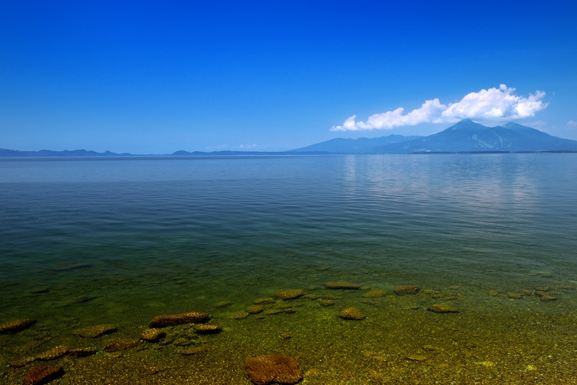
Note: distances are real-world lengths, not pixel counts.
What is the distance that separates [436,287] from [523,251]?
8.83 meters

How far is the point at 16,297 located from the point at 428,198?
132 feet

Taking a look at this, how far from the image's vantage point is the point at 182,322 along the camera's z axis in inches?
467

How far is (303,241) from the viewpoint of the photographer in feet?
75.8

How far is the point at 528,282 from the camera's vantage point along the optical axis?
592 inches

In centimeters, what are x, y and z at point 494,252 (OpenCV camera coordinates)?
(1160, 341, 1960)

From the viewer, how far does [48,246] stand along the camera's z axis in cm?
2179

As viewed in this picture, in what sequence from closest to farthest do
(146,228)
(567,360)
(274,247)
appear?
(567,360)
(274,247)
(146,228)

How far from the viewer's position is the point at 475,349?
10016 mm

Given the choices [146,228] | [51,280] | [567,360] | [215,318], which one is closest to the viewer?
[567,360]

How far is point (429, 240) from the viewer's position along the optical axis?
22567 mm

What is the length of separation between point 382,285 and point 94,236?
20.0 meters

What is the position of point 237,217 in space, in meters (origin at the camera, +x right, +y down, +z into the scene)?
(-4.62, 2.26, 31.97)

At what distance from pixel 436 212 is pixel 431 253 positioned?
47.1ft

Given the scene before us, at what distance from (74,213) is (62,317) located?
24296 millimetres

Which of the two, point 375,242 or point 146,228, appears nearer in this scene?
point 375,242

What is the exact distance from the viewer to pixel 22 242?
22754mm

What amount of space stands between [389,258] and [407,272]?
7.69 ft

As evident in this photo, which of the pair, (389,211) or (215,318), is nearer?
(215,318)

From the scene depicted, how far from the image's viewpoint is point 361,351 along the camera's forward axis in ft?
33.0

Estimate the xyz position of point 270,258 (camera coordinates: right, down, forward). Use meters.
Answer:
(-0.98, 3.66, 19.37)

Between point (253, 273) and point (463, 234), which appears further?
point (463, 234)

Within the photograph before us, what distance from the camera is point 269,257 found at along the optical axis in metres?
19.6
